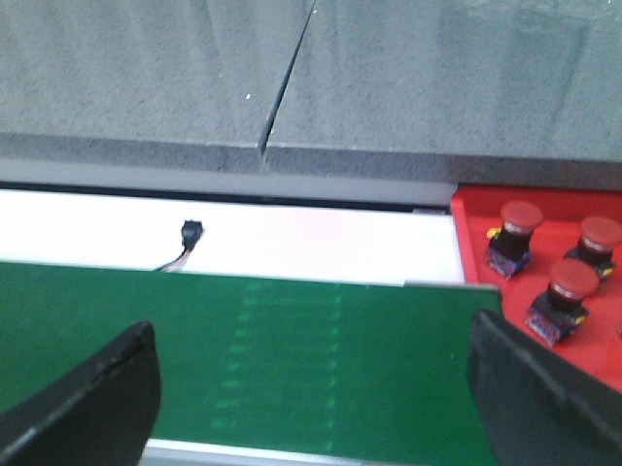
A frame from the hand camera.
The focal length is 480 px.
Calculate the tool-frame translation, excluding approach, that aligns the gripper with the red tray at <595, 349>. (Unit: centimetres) 24.9 centimeters right, 18.4 centimeters down
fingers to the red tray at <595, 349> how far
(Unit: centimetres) approximately 40.7 centimeters
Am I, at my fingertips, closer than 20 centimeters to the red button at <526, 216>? nope
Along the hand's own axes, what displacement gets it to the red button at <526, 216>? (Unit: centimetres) 19.7 centimeters right, 8.1 centimeters down, 32.5 centimeters forward
